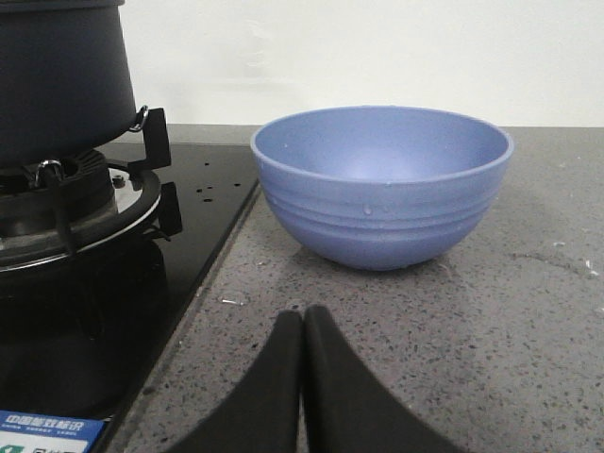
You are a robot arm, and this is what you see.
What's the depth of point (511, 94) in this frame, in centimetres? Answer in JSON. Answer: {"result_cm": 56.6}
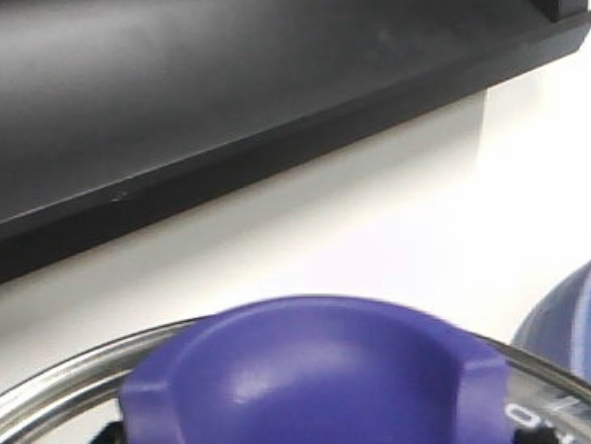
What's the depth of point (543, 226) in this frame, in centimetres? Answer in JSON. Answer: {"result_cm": 59.2}
